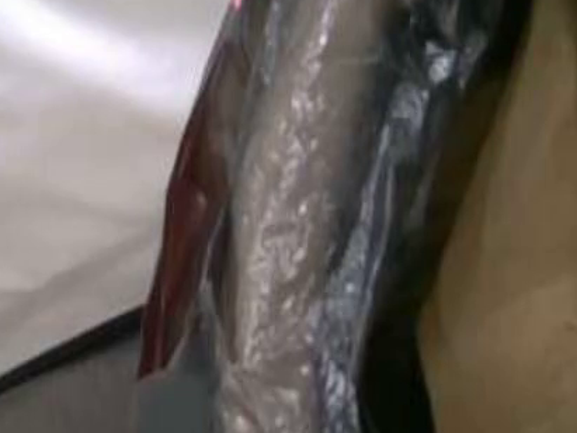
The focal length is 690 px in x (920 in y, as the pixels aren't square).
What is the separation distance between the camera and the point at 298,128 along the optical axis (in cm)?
12.2

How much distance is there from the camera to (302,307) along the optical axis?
11.3 centimetres

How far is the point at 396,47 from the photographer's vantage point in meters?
0.129

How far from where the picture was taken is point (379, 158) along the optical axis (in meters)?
0.124

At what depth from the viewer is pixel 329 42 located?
12.6 centimetres

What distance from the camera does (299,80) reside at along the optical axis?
12.4cm

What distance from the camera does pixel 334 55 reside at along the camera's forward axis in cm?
12.6

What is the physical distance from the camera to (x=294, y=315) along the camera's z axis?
0.369ft
